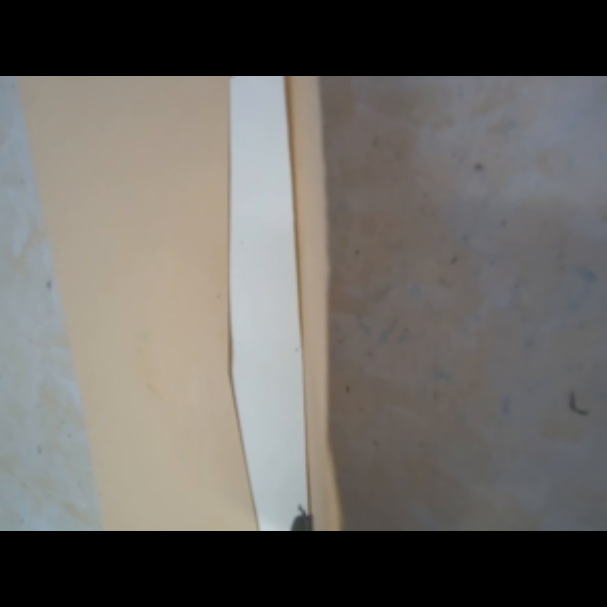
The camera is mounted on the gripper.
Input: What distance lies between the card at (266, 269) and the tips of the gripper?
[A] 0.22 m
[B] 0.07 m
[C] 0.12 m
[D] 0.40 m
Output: B
